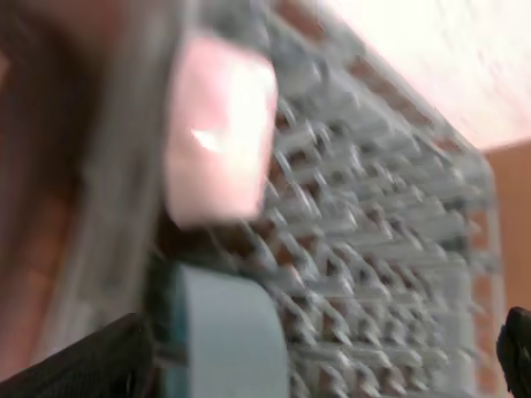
[request] my fingertips and the rack @ (393, 265): how far apart? (in cm) Format: JSON
[reply] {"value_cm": 38.6}
